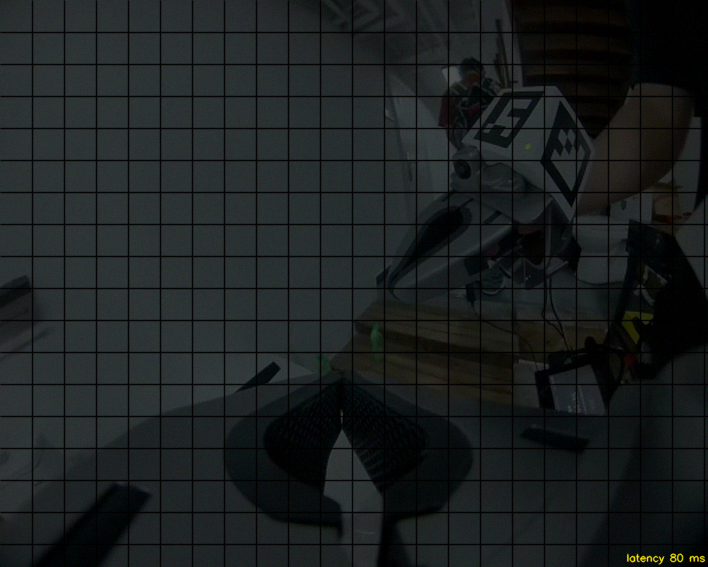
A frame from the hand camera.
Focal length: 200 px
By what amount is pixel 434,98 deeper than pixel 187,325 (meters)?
about 2.14 m
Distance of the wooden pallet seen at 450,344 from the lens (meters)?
about 1.12 m
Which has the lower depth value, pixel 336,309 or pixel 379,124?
pixel 336,309
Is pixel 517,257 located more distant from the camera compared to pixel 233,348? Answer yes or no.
no
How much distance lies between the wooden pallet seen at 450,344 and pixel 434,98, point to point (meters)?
about 4.13 m
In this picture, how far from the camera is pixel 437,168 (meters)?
about 3.04 m
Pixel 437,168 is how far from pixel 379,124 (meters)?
about 1.97 m
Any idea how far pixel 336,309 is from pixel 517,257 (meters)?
about 1.21 m
